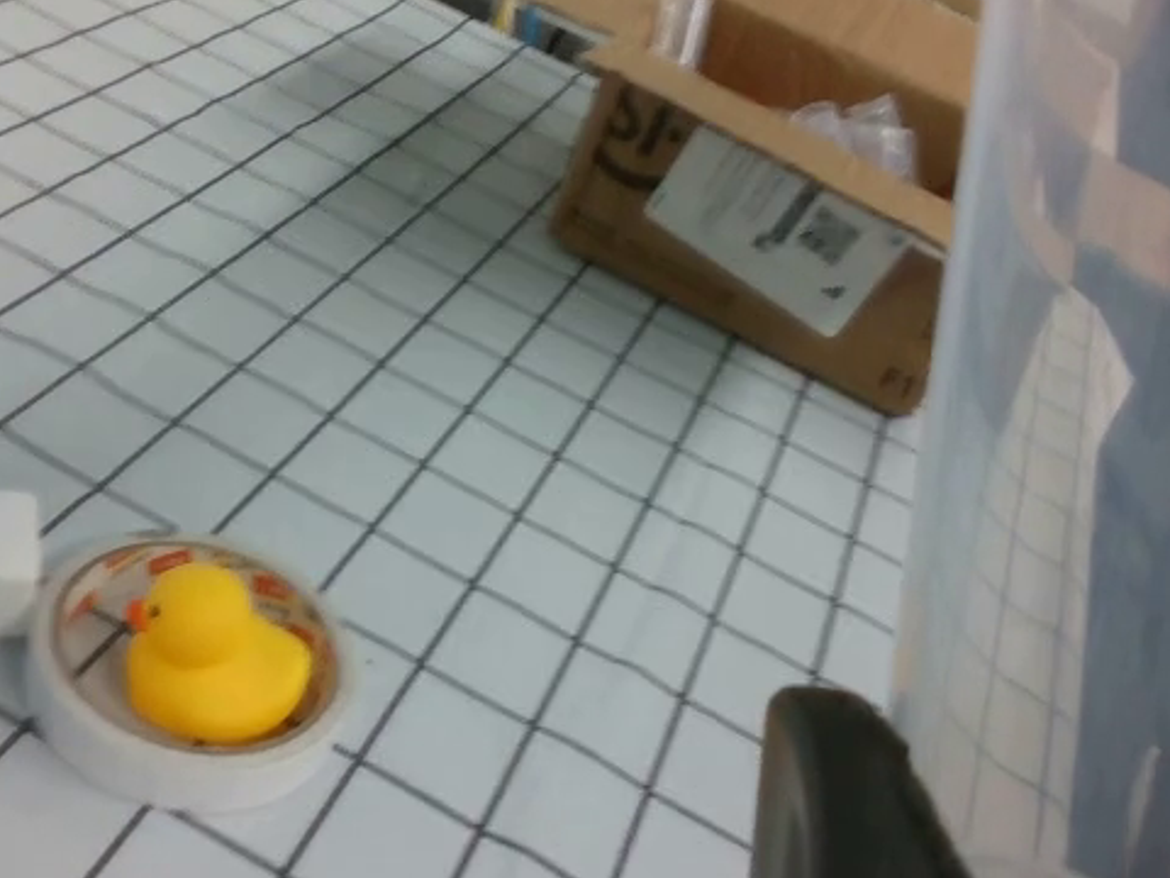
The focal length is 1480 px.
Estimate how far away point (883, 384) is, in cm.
69.1
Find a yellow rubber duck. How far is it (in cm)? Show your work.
Location: (218, 676)
Endpoints: (142, 600), (271, 730)
Size in the image = sqrt((271 - 142)^2 + (730 - 600)^2) = 183 px
Actual size ≈ 5.0 cm
Depth = focal length * actual size / size in the image = 1480 * 5.0 / 183 = 40.4 cm
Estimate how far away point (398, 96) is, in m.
0.846
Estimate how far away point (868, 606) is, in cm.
56.9
